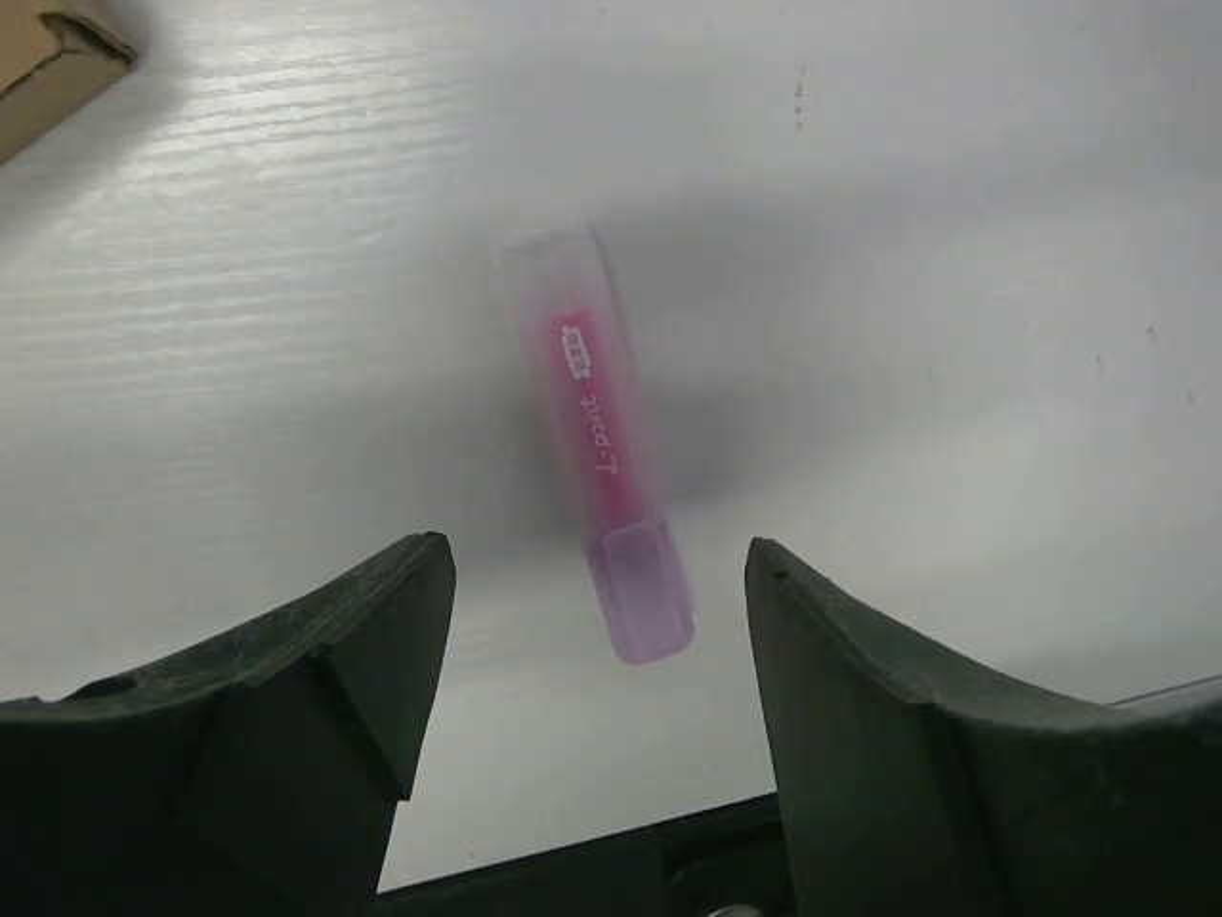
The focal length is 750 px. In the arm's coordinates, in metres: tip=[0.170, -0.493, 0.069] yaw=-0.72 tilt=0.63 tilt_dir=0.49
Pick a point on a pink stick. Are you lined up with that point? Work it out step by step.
Pink stick: at (589, 430)
Where the gripper would land if lowered straight down: (557, 471)
Gap right in the picture ≈ 0.006 m
Gap up in the picture ≈ 0.012 m
Picture right, in the arm's axes = (cos(yaw), sin(yaw)) = (cos(-0.72), sin(-0.72)) = (0.752, -0.659)
Picture up, in the arm's axes = (-sin(yaw), cos(yaw)) = (0.659, 0.752)
Move = gap right × picture right + gap up × picture up = 0.006 × (0.752, -0.659) + 0.012 × (0.659, 0.752) = (0.012, 0.005) m
New position = tip + move = (0.170, -0.493) + (0.012, 0.005) = (0.182, -0.488) m
Length of the move = √(0.012² + 0.005²) = 0.013 m
Lined up (within 0.02 m)? 0.013 < 0.02, so yes
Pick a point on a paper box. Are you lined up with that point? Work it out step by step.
Paper box: at (48, 77)
Where the gripper would land if lowered straight down: (557, 471)
Gap right in the picture ≈ -0.091 m
Gap up in the picture ≈ 0.086 m
Picture right, in the arm's axes = (cos(yaw), sin(yaw)) = (cos(-0.72), sin(-0.72)) = (0.752, -0.659)
Picture up, in the arm's axes = (-sin(yaw), cos(yaw)) = (0.659, 0.752)
Move = gap right × picture right + gap up × picture up = -0.091 × (0.752, -0.659) + 0.086 × (0.659, 0.752) = (-0.012, 0.125) m
New position = tip + move = (0.170, -0.493) + (-0.012, 0.125) = (0.158, -0.368) m
Length of the move = √((-0.012)² + 0.125²) = 0.126 m
Lined up (within 0.02 m)? 0.126 ≥ 0.02, so no
